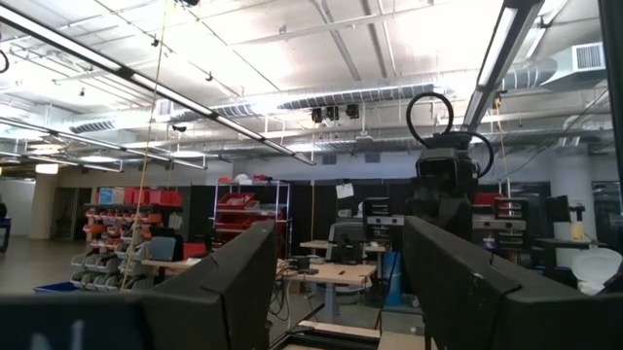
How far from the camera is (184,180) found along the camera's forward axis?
565.5 cm

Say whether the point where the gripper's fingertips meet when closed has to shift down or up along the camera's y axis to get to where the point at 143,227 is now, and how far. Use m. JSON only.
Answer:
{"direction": "down", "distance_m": 0.429}

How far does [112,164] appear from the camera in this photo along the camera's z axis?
5.482 meters

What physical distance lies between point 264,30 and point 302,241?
11.005 feet

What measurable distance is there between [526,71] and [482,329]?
380.7 cm

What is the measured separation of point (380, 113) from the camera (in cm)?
483.0

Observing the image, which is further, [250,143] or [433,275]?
[250,143]

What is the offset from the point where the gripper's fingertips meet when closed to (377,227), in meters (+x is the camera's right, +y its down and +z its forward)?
(0.068, 0.042, 0.280)

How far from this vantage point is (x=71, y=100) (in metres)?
4.469

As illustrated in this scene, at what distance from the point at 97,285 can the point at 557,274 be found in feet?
15.931

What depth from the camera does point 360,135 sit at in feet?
16.476

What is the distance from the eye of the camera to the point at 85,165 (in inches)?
213.90

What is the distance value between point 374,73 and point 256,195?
294.7cm

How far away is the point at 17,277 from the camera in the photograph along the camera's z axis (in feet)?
12.494

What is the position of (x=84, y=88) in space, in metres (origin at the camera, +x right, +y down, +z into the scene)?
(-3.070, -1.191, 4.166)

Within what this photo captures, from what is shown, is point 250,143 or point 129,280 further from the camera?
point 250,143

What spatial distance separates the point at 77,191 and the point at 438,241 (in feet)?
22.161

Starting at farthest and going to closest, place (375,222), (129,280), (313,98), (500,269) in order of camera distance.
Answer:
(313,98) > (129,280) > (375,222) > (500,269)

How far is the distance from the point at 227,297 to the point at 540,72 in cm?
387.1

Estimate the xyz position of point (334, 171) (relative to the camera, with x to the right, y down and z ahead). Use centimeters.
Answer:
(34.8, -11.0, 544.0)

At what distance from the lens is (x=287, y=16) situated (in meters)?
2.899

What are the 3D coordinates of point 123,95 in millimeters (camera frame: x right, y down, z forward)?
(-2652, -1144, 4342)

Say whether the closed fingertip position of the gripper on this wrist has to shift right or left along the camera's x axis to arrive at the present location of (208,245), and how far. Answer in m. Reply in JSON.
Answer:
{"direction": "left", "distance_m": 1.013}

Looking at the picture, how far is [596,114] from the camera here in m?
4.012

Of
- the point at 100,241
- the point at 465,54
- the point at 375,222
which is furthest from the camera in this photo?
the point at 465,54

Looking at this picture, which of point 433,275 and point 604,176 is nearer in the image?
point 433,275

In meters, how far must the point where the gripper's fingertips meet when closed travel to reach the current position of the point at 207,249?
3.062
